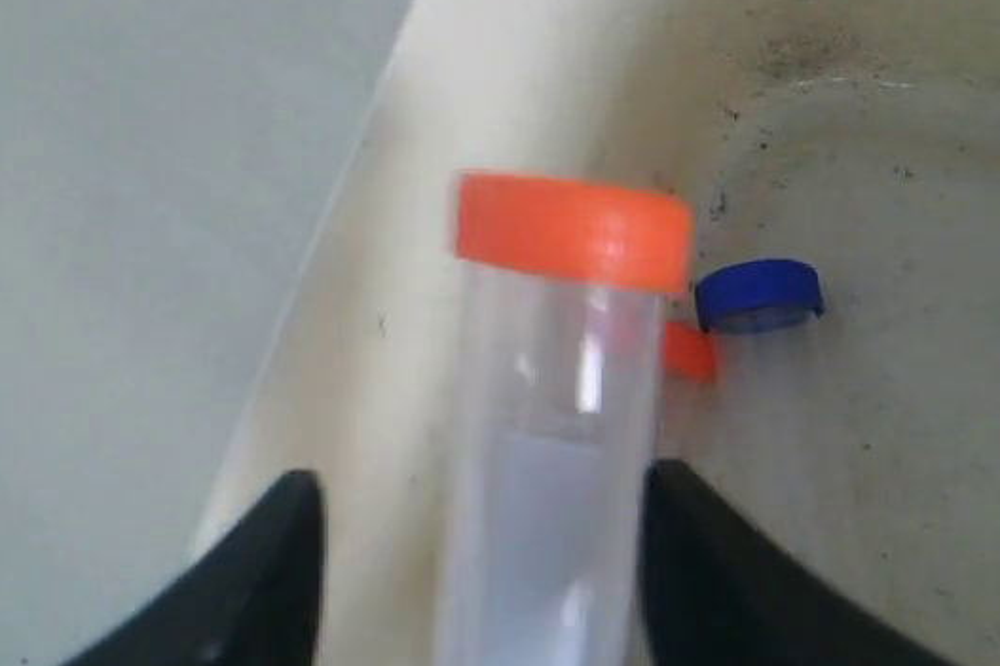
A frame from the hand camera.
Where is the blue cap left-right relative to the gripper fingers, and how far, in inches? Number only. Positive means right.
3.3
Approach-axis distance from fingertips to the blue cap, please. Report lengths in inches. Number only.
5.9
